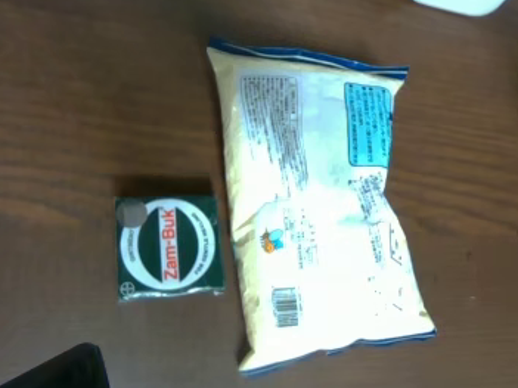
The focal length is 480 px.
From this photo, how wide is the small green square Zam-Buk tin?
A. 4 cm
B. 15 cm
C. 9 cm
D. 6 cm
D
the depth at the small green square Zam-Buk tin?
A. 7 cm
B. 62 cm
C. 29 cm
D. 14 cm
C
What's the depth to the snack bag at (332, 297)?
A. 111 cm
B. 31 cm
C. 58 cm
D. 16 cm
B
